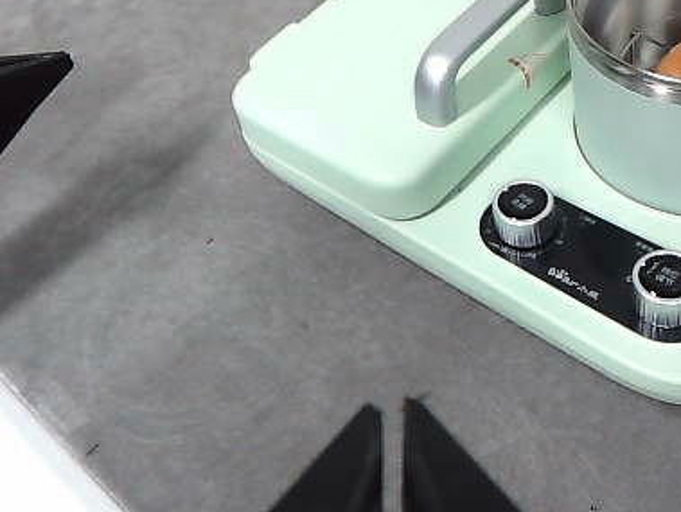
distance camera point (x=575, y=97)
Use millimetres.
approx. 439 millimetres
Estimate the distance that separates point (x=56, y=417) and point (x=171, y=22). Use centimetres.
approx. 39.6 centimetres
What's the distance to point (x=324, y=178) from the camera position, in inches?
approx. 19.4 inches
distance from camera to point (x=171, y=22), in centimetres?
approx. 75.4 centimetres
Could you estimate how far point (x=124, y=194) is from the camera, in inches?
approx. 24.6 inches
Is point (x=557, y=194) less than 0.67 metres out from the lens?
yep
